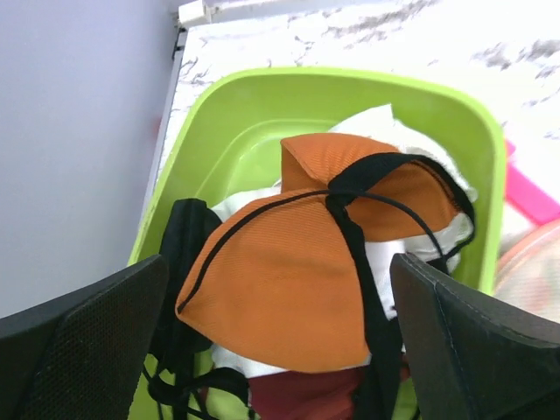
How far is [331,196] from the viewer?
228mm

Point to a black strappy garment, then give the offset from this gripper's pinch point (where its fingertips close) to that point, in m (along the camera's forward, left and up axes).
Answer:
(185, 246), offset (0.139, 0.070, -0.007)

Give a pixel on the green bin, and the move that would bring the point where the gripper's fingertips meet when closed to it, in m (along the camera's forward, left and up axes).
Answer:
(272, 97), offset (0.223, 0.006, 0.130)

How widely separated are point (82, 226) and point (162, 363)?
0.650 feet

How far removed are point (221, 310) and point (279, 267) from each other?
5.3 cm

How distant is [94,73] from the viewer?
0.419 meters

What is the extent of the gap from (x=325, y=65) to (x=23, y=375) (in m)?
0.415

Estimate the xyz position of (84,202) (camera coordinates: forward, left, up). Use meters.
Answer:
(0.411, 0.207, 0.008)

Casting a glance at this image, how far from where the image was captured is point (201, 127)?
0.367 metres

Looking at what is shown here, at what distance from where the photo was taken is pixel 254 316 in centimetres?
27.2

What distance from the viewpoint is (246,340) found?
26.8cm

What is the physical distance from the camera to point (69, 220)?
0.395 metres

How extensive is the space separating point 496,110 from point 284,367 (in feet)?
0.989

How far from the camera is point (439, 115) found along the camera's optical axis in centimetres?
30.1

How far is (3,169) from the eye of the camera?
334mm

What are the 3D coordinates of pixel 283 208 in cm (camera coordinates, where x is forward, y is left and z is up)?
(25.1, -0.2, 0.1)

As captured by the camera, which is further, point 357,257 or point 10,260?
point 10,260

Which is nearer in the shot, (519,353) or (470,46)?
(519,353)

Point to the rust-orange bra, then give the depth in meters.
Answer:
(290, 290), 0.265 meters

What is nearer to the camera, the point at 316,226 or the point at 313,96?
the point at 316,226
